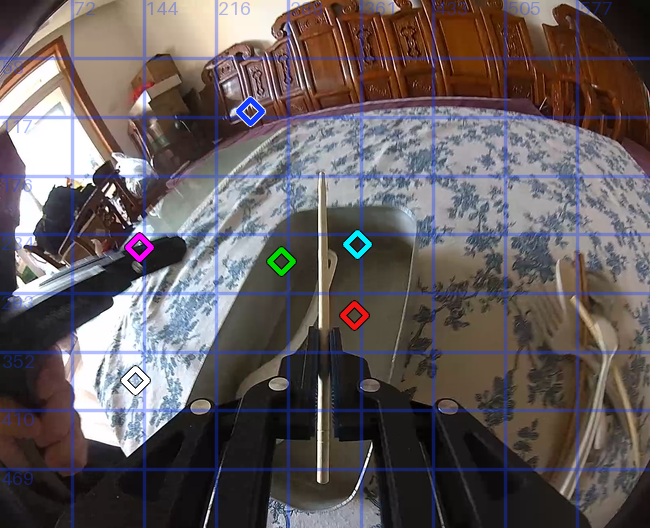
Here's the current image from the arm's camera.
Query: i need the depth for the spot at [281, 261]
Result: approximately 23 cm
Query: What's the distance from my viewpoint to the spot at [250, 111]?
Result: approximately 134 cm
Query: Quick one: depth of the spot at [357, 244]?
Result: approximately 23 cm
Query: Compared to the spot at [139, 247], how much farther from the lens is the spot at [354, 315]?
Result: approximately 8 cm
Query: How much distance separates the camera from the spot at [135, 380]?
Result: approximately 23 cm
